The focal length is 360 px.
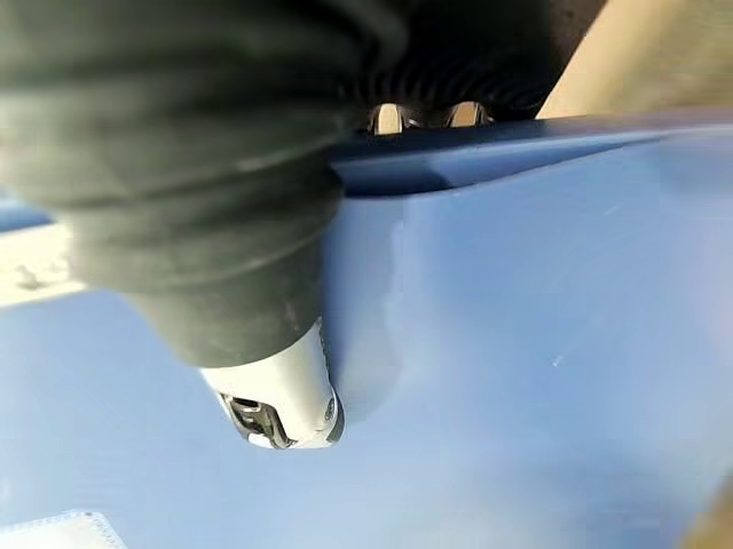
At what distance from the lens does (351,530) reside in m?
0.16

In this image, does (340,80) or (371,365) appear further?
(371,365)

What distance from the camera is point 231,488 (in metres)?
0.14

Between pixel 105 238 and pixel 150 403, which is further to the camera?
pixel 150 403

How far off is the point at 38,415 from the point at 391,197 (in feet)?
0.41

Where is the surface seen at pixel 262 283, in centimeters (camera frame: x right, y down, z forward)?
(-1.7, -0.2, 7.2)

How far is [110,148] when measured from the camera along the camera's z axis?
6.9cm

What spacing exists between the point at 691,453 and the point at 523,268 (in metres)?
0.16

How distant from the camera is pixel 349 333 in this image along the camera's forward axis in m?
0.11

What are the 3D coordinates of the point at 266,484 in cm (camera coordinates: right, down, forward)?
(-3.0, 7.1, 13.4)

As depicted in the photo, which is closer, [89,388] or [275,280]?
[275,280]

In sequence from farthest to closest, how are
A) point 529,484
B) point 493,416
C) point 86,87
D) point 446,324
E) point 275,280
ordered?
1. point 529,484
2. point 493,416
3. point 446,324
4. point 275,280
5. point 86,87

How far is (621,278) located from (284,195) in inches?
4.19

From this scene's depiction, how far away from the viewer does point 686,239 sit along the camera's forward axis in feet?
0.35

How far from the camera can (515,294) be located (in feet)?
0.35

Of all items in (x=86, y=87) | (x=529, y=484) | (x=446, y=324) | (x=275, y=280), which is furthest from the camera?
(x=529, y=484)

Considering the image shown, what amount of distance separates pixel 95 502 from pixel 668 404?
0.23 meters

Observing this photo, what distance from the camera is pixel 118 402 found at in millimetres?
114

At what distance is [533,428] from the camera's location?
0.445ft

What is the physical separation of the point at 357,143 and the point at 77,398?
0.373 feet

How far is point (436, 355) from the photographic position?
113mm

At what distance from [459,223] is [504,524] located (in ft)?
0.54

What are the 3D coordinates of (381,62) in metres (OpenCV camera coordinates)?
(0.008, -0.052, 0.082)
